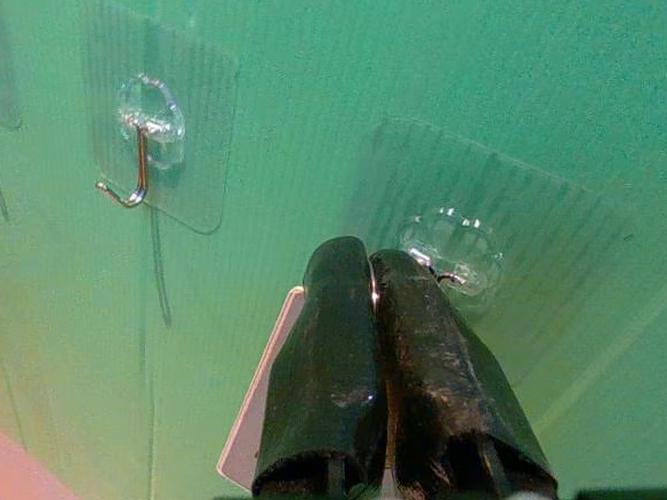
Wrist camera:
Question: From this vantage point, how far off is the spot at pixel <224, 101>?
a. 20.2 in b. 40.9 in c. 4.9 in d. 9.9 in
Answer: c

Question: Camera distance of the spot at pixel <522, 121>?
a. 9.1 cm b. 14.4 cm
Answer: a

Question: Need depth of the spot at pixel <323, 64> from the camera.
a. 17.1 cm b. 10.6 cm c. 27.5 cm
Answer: b

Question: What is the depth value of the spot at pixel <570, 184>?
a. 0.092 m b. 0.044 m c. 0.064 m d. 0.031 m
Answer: a

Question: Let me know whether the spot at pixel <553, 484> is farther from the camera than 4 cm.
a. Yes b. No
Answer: a

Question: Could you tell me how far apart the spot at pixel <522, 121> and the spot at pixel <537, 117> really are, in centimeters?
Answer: 0.3 cm.

